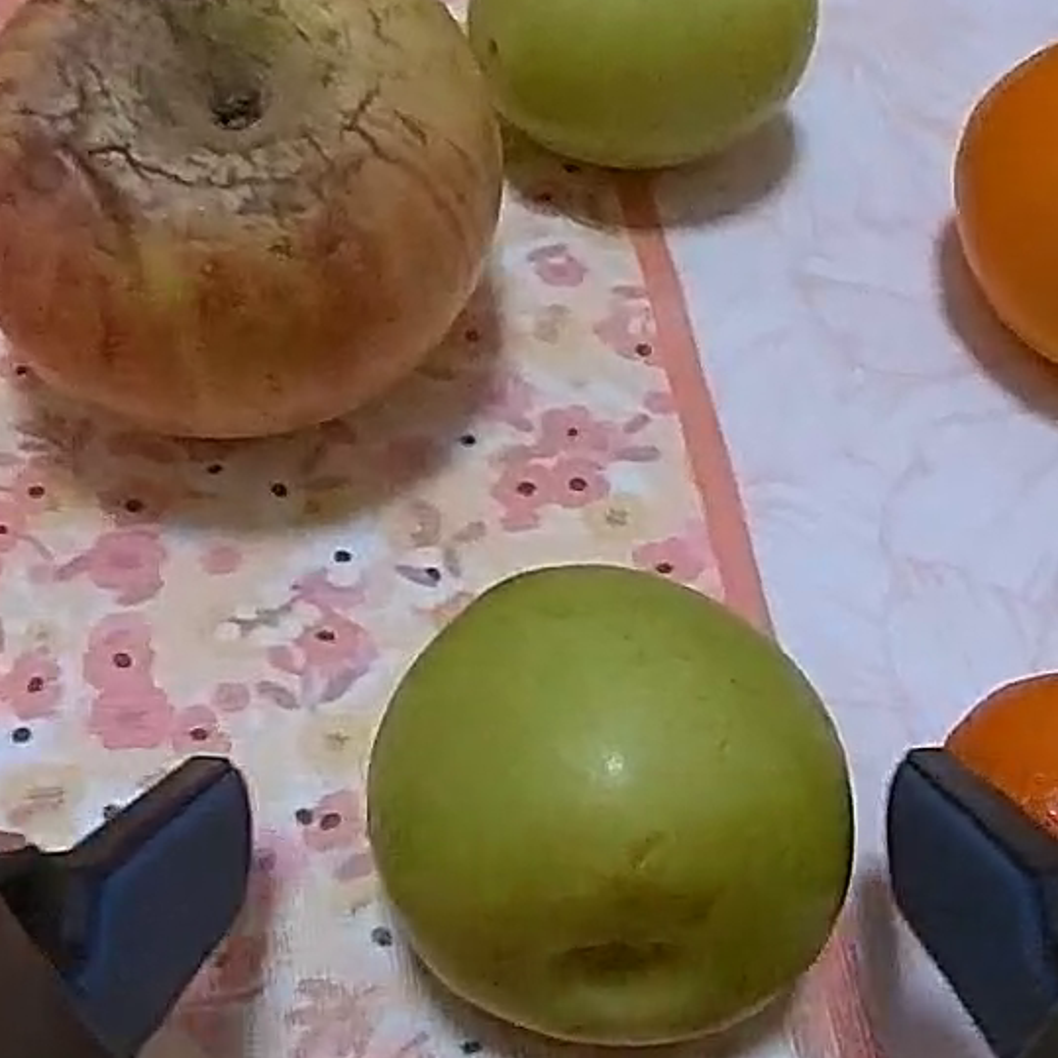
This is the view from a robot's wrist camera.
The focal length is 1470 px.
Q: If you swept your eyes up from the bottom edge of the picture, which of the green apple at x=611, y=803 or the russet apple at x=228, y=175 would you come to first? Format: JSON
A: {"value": "the green apple"}
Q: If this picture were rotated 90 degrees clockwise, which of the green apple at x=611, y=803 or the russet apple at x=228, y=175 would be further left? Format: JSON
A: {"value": "the green apple"}
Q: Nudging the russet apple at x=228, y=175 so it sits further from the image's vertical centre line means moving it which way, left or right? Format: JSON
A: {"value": "left"}
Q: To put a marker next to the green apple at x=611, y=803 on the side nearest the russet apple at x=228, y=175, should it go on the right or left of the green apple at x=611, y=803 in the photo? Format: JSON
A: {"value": "left"}
